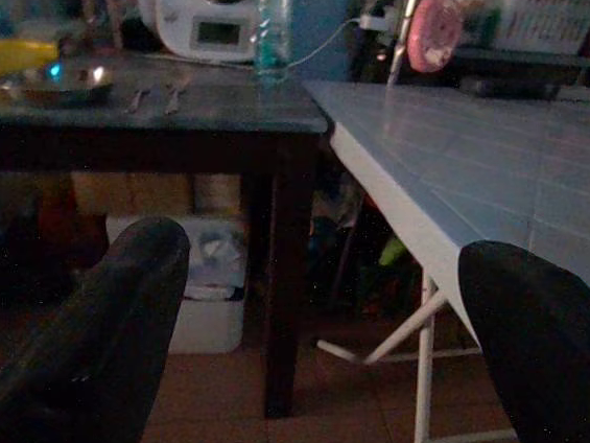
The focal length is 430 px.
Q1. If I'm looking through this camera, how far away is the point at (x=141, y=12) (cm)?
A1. ~102 cm

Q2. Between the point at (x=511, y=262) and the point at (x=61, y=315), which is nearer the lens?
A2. the point at (x=61, y=315)

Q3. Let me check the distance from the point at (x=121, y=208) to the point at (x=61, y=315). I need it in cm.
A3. ~113 cm

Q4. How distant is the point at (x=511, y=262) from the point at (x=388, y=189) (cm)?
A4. ~35 cm

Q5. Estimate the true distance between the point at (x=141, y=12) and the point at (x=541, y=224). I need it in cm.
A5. ~102 cm

